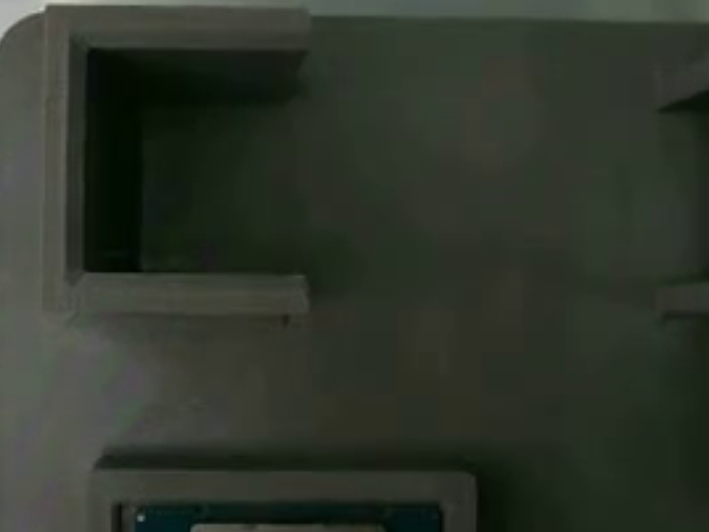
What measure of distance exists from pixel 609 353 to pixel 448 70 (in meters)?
0.05

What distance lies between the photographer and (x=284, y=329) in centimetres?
16.7

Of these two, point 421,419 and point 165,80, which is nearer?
point 165,80

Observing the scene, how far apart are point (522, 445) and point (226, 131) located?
69 millimetres

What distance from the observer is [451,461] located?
17.1 cm

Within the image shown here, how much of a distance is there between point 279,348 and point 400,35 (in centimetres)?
5.4

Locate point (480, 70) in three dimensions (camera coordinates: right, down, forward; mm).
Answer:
(20, -32, 172)

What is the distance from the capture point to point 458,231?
0.17 meters

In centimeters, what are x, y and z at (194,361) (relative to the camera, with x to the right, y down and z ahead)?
(-2.5, 1.5, 16.5)

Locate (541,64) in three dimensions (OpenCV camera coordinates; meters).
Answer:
(0.030, -0.033, 0.174)

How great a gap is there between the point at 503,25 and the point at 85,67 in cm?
7.4

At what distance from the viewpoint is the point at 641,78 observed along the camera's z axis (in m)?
0.18

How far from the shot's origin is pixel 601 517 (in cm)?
17.5

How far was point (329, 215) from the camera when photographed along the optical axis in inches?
6.64

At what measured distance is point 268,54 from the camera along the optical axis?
0.439ft

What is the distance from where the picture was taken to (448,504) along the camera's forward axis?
15.9 cm

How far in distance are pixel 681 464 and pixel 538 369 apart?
2.8 centimetres

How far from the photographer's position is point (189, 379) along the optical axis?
16.5 centimetres

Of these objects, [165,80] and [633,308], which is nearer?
[165,80]

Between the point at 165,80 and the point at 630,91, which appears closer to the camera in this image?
the point at 165,80

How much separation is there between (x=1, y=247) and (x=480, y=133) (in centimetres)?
7.9
